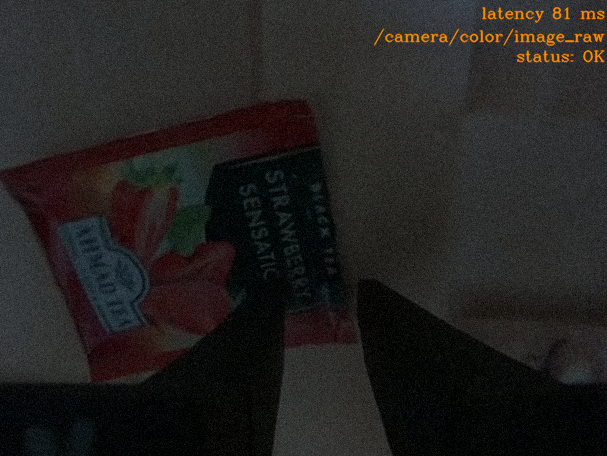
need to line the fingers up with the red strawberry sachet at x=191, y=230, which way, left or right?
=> left
